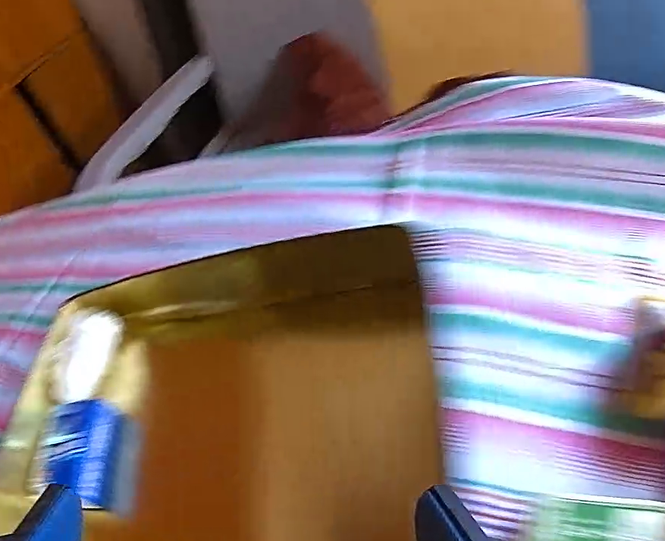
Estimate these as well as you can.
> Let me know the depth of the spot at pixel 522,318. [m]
Approx. 0.282 m
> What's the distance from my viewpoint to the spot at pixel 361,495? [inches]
Approx. 8.9 in
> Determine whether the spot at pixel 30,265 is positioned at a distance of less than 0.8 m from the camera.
Yes
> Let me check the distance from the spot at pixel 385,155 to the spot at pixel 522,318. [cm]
Approx. 20.8 cm
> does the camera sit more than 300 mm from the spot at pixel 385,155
Yes
